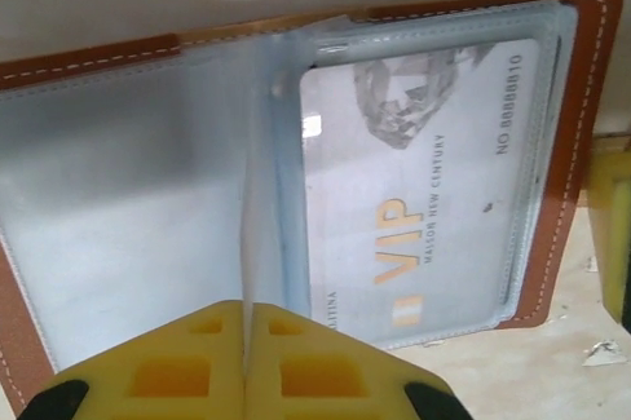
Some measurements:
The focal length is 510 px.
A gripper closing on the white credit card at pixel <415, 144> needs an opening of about 5.4 cm.
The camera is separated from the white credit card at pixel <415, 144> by 11.9 cm.
